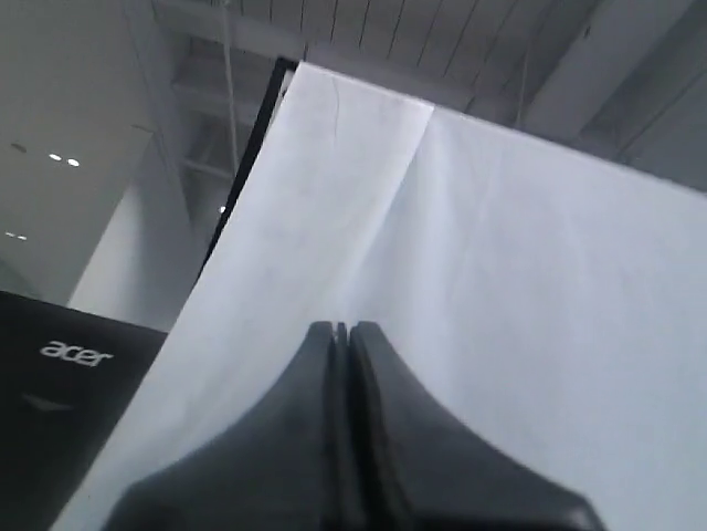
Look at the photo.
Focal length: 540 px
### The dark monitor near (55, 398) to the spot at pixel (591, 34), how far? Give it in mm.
Going straight from the dark monitor near (55, 398) to the spot at pixel (591, 34) covers 2892 mm.

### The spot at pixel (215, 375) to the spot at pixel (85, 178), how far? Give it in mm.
Going straight from the spot at pixel (215, 375) to the spot at pixel (85, 178) covers 4042 mm.

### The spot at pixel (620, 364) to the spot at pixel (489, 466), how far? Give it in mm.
Going straight from the spot at pixel (620, 364) to the spot at pixel (489, 466) covers 613 mm.

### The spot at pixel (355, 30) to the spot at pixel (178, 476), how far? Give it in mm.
Going straight from the spot at pixel (355, 30) to the spot at pixel (178, 476) covers 4071 mm.

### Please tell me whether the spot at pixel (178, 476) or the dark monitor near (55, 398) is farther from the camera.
Of the pair the spot at pixel (178, 476) and the dark monitor near (55, 398), the one farther out is the dark monitor near (55, 398).

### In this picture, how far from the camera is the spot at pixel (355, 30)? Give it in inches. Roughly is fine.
Relative to the camera, the spot at pixel (355, 30) sits at a depth of 151 in.

